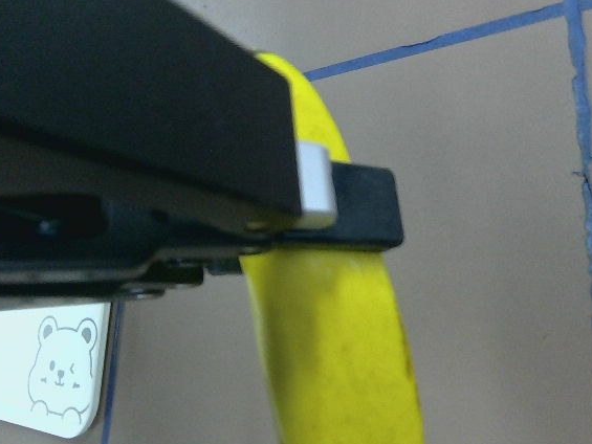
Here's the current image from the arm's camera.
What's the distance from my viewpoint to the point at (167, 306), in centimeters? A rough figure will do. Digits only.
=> 44
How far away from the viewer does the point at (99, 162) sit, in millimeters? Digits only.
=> 51
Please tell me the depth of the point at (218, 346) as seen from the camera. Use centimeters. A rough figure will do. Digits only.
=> 40
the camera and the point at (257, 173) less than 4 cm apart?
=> no
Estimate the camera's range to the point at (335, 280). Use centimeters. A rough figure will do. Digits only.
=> 11
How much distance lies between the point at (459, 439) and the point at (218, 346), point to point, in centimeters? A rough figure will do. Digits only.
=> 20
